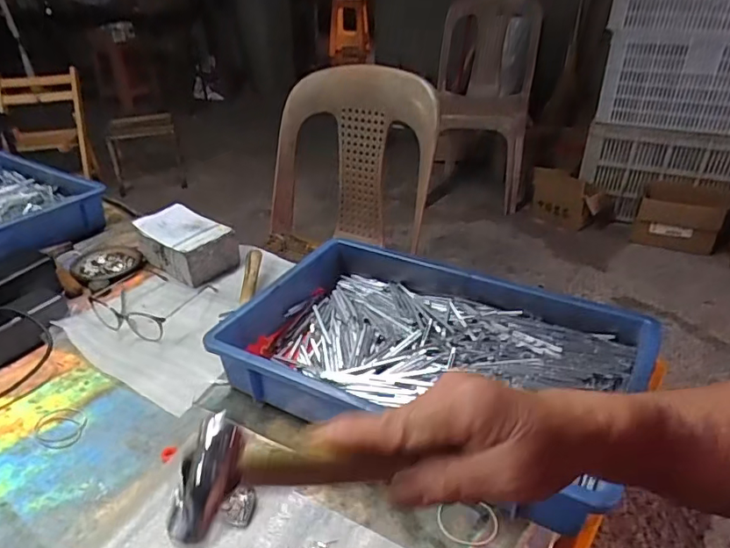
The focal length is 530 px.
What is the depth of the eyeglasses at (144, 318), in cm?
78.2
